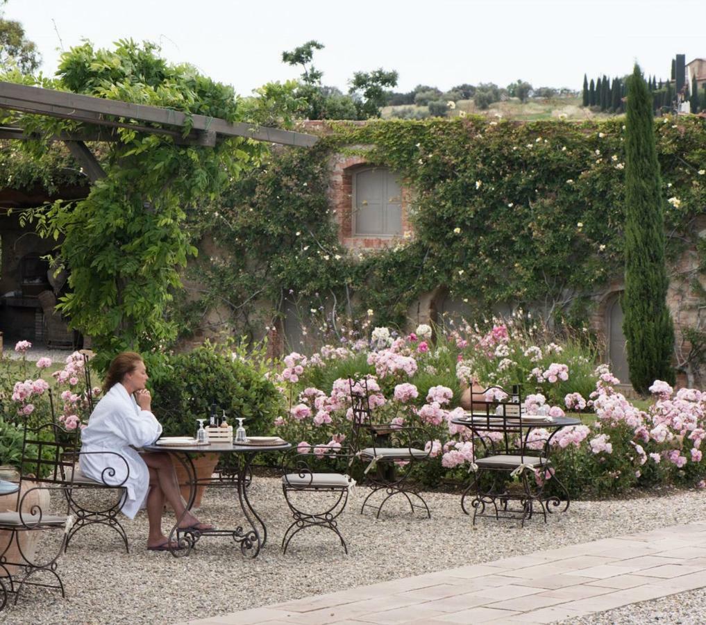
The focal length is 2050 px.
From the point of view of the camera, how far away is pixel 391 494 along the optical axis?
1371 centimetres

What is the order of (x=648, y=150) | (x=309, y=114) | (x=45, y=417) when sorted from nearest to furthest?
(x=45, y=417)
(x=648, y=150)
(x=309, y=114)

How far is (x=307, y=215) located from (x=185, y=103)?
1605 cm

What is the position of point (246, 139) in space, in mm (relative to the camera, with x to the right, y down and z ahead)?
(-798, -1301, 15422)

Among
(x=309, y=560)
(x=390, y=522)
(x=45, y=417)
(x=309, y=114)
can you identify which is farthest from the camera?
(x=309, y=114)

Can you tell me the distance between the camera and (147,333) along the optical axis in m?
14.6

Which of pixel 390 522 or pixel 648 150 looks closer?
pixel 390 522

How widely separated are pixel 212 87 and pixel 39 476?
4.00 m

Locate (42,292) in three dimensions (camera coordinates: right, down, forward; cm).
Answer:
(-557, -36, 3689)

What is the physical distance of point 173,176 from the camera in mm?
14259

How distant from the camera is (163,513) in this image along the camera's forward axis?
13.4 m

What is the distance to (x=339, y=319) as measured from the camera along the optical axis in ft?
96.8

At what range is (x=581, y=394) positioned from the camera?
20.2 m

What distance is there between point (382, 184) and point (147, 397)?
17754 mm

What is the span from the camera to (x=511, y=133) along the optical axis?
90.3ft

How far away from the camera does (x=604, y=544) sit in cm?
1161

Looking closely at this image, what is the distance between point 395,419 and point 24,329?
2367 centimetres

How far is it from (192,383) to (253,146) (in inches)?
80.2

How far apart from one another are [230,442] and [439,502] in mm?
3187

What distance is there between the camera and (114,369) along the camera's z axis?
11.5 meters

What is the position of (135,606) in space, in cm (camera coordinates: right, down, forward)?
(-95, 128, 897)

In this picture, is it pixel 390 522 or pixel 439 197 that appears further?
pixel 439 197

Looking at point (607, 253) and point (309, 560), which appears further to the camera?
point (607, 253)
